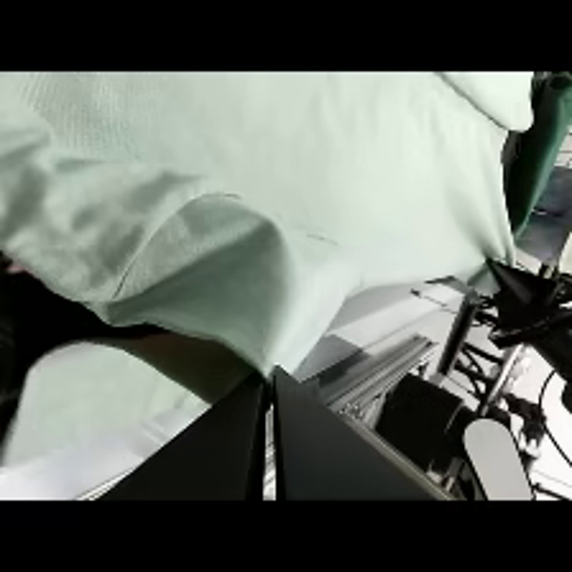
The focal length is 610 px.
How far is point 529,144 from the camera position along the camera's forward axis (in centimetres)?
79.7

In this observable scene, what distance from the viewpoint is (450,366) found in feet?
3.835

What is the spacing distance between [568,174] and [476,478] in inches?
73.24

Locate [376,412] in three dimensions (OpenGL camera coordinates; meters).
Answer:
(0.123, -0.130, -0.686)

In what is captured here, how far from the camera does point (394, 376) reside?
0.702 m

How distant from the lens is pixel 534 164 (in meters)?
0.804

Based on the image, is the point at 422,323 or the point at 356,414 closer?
the point at 356,414

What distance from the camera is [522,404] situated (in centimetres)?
282.7

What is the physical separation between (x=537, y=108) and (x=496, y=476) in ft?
1.501

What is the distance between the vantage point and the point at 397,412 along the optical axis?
70.1 cm

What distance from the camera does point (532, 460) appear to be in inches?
97.46

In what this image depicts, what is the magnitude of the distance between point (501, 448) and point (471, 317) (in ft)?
1.654

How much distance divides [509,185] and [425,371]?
0.942 ft

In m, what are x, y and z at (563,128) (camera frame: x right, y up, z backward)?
(0.382, 0.215, -0.789)

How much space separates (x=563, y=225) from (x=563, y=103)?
5.222 ft

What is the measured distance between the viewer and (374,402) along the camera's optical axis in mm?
661

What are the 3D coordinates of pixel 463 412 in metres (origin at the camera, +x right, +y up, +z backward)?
(0.224, -0.133, -0.698)

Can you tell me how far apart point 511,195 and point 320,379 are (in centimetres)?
46.0

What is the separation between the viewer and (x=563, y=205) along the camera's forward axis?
2183 millimetres
